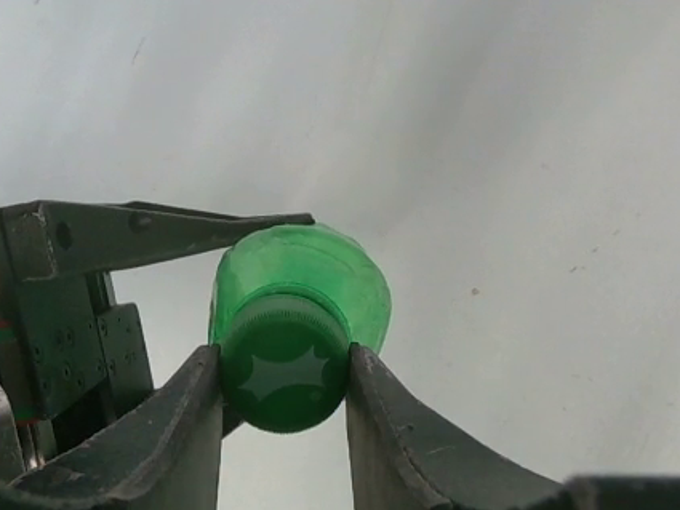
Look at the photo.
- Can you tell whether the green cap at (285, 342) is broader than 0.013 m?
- yes
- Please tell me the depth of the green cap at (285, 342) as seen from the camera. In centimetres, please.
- About 13.3 cm from the camera.
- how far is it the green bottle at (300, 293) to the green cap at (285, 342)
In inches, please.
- roughly 0.6 in
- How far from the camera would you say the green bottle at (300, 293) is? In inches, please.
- Maybe 5.6 in.
